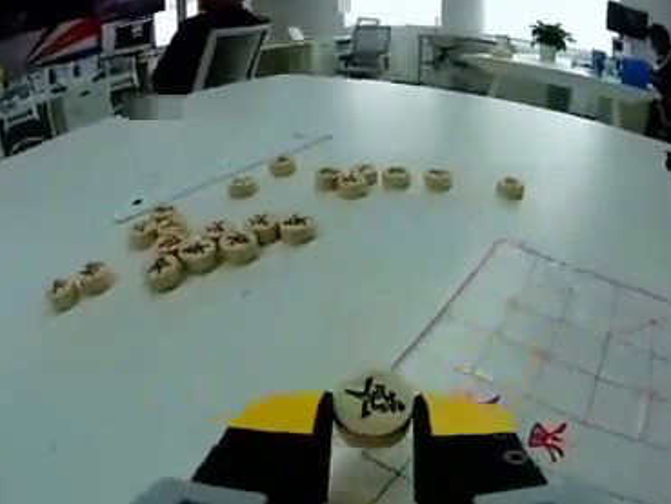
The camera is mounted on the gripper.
range to the spot at [510, 55] (cm): 203
the spot at [55, 266] depth (cm): 25
camera-nearest of the spot at [233, 235] and the spot at [440, 73]: spot at [233, 235]
camera range to the spot at [279, 186] (cm): 36
